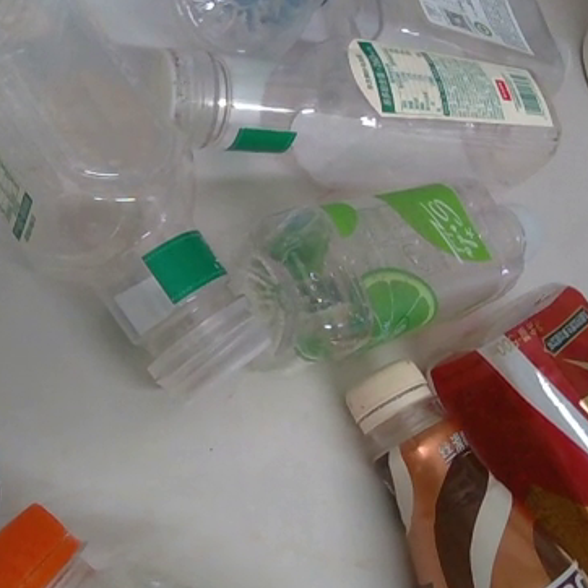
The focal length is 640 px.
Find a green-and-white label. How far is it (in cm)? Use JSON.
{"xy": [406, 82], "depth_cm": 28.4}
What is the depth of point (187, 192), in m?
0.223
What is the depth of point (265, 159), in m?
0.307
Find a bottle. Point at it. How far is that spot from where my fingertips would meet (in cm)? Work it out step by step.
Where the fingertips would meet: pixel (308, 464), depth ≈ 9.4 cm
Bottle: pixel (483, 556), depth ≈ 21.0 cm
Ahead = object depth − fingertip depth = 21.0 − 9.4 = 11.6 cm
Right of the fingertips ≈ 6.0 cm
Down from the fingertips ≈ 7.4 cm
Straight-line distance = √(ahead² + right² + down²) = √(11.6² + 6.0² + 7.4²) = 15.0 cm
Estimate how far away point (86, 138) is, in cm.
20.2
